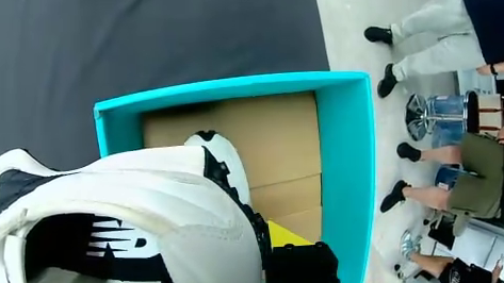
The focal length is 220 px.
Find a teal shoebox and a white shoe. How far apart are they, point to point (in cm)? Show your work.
Teal shoebox: pixel (343, 92), depth ≈ 28.1 cm
White shoe: pixel (220, 147), depth ≈ 28.2 cm
Offset in the image plane ≈ 18.0 cm
Depth offset = 28.2 - 28.1 = 0.1 cm
Distance = √(offset in the image plane² + depth offset²) = √(18.0² + 0.1²) = 18.0 cm
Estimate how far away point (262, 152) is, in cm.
35.2
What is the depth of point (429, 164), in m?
1.57
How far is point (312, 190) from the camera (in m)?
0.38
